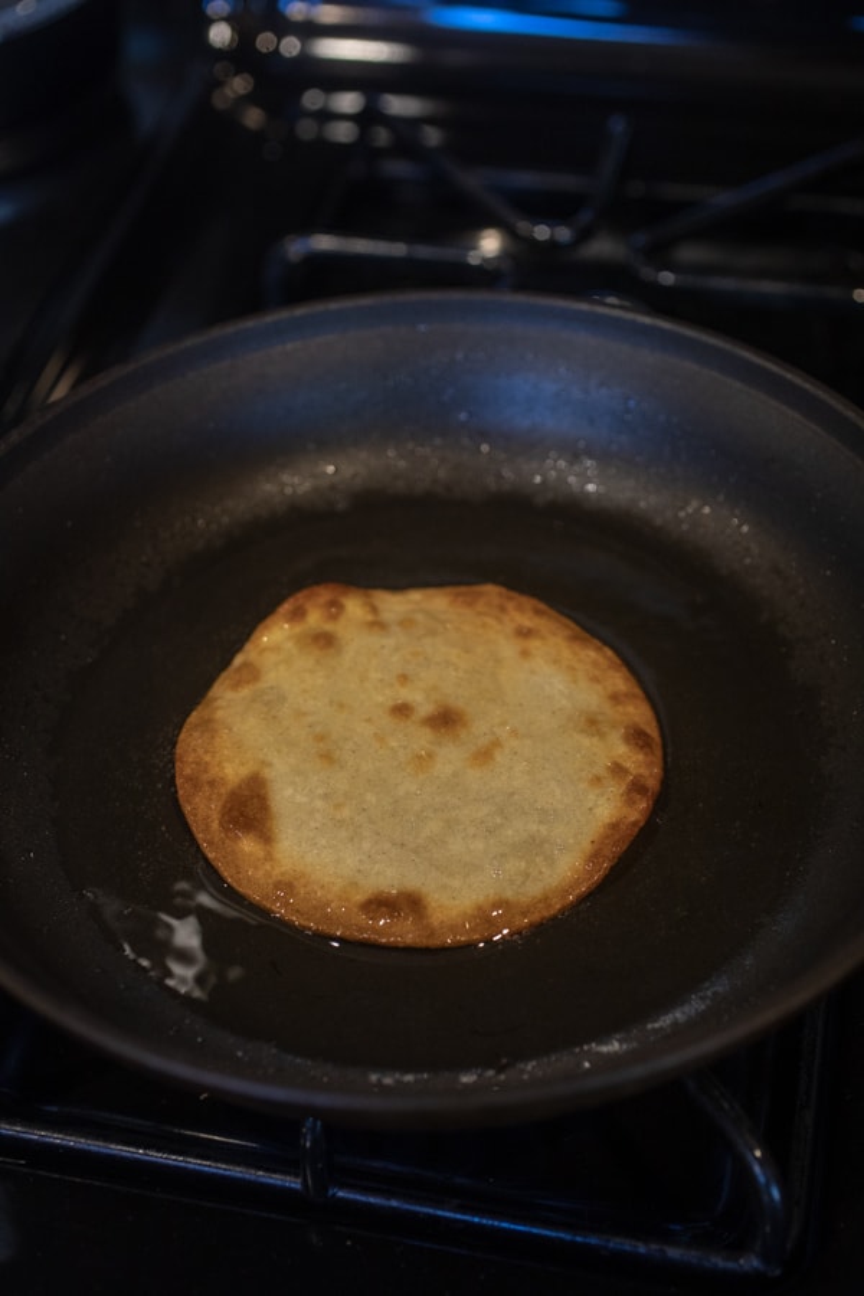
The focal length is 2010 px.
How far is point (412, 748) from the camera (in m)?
0.606
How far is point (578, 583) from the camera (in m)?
0.666
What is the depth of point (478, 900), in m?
0.564
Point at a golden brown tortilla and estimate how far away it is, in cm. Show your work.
Pixel: (418, 762)
Endpoints: (176, 775), (660, 753)
Span in pixels = sqrt((660 - 176)^2 + (775 - 753)^2) = 484 px
Actual span: about 14.5 cm
Depth = focal length * actual span / span in pixels = 2010 * 14.5 / 484 = 60.2 cm
